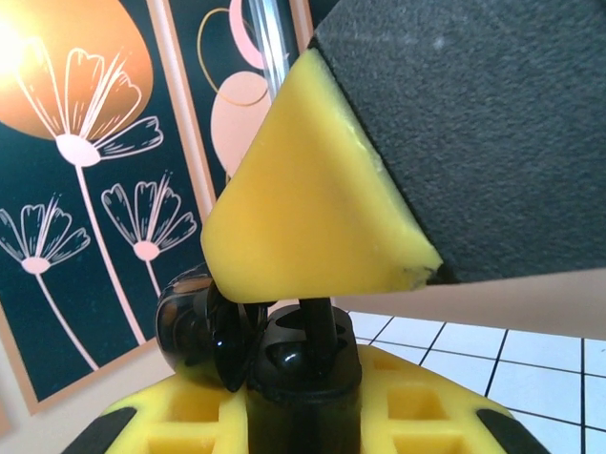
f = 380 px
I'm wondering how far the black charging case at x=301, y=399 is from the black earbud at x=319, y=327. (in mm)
16 mm
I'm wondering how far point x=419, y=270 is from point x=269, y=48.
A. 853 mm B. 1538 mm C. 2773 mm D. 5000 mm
A
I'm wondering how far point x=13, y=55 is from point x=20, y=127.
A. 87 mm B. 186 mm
A
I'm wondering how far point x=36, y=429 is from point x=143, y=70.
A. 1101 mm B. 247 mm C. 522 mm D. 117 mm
C
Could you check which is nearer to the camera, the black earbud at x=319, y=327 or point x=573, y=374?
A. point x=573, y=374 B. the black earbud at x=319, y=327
B
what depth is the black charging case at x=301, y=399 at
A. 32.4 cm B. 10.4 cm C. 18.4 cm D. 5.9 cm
D
